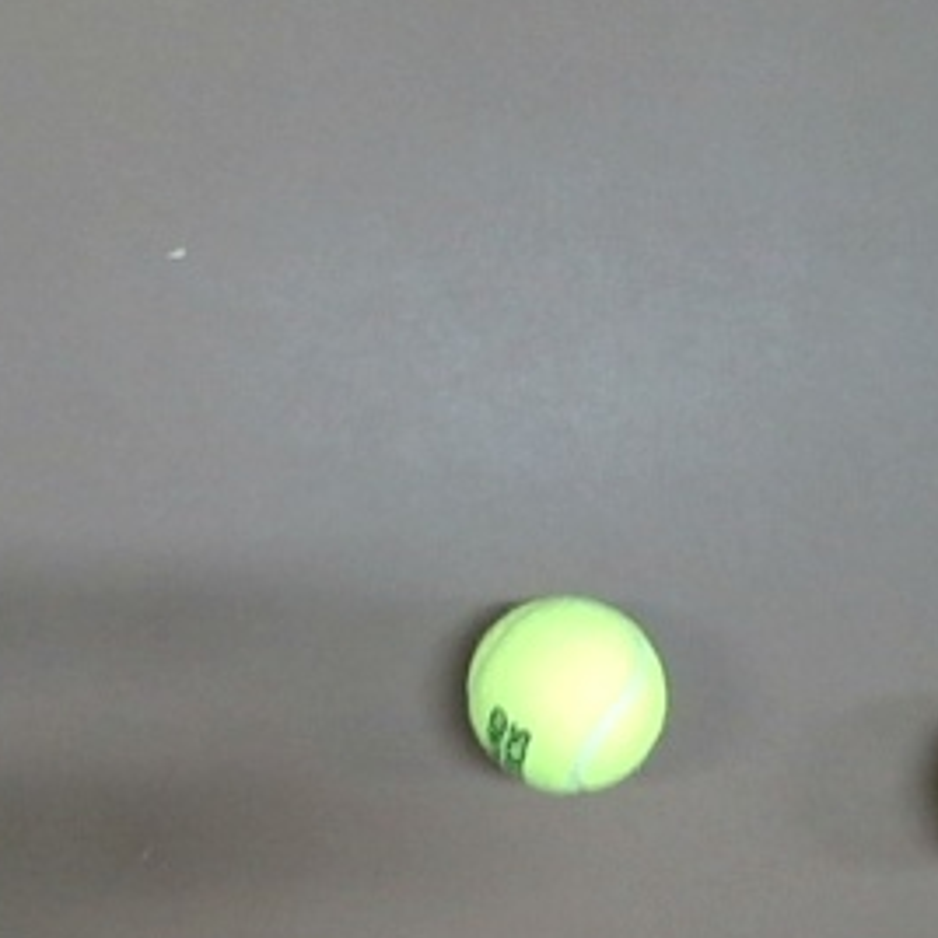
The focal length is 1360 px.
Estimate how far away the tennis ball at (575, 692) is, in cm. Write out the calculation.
Actual size ≈ 6.7 cm
Opposite edges: (469, 710), (662, 678)
Apparent size = √((662 - 469)² + (710 - 678)²) = 196 px
Depth = focal length × actual size / apparent size = 1360 × 6.7 / 196 = 46.5 cm
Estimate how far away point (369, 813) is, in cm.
50.6
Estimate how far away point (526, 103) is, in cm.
48.3
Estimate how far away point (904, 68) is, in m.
0.491
